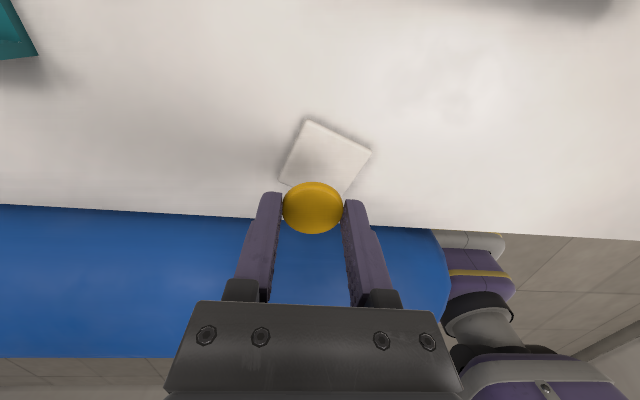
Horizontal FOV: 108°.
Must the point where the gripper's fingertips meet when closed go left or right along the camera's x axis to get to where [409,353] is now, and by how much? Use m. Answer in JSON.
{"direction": "right", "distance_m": 0.027}

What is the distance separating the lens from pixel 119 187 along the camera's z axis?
0.170 m

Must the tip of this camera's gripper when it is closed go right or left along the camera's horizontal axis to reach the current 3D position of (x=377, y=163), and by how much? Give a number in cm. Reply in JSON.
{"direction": "right", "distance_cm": 4.5}

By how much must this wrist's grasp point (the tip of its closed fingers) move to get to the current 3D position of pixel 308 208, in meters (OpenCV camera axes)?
(-0.002, 0.001, -0.005)

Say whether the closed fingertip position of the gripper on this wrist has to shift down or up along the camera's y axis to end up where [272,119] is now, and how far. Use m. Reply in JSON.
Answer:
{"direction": "up", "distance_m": 0.053}

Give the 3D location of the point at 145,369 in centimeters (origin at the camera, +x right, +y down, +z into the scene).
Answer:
(-179.6, 174.4, 241.2)

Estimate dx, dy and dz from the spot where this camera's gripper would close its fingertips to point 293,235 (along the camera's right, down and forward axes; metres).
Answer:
(-0.017, 0.025, 0.059)

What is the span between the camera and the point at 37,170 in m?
0.160

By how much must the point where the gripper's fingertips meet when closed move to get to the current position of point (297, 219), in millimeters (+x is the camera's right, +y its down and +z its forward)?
(-8, 7, -1)

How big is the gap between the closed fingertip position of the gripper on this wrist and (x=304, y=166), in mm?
39

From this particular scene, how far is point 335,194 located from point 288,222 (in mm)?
31

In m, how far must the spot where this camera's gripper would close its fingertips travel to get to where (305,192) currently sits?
0.014

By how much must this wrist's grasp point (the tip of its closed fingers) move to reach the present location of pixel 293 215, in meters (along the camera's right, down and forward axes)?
(-0.010, 0.005, -0.003)

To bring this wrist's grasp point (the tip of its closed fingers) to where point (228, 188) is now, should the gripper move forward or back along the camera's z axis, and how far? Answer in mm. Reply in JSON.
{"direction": "forward", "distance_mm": 44}

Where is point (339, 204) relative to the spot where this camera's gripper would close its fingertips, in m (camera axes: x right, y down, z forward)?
(0.014, -0.002, -0.006)

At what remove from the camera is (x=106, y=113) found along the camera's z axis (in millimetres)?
139

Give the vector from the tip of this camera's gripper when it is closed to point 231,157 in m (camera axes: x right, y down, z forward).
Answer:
(-0.056, -0.033, 0.029)

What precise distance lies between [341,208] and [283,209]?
3.1cm

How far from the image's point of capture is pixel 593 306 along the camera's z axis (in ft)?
6.323

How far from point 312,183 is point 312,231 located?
3.1cm
